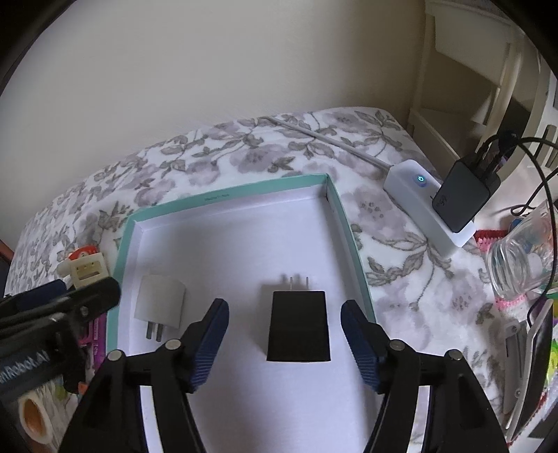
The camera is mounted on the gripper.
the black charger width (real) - 39 mm
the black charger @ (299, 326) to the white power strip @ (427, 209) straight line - 164 mm
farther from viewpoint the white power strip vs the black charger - the white power strip
